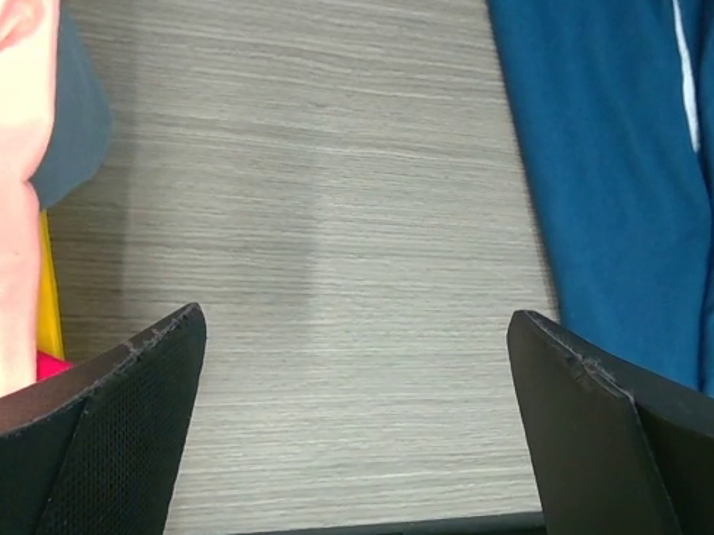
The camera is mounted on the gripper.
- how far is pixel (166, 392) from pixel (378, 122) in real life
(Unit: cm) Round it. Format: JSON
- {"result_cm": 25}
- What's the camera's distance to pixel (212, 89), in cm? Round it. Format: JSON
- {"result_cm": 31}
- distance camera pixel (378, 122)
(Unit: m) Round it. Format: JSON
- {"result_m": 0.34}
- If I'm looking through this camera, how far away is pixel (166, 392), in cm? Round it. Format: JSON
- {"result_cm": 12}
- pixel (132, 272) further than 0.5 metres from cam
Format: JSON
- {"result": false}
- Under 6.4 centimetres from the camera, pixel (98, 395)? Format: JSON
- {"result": false}
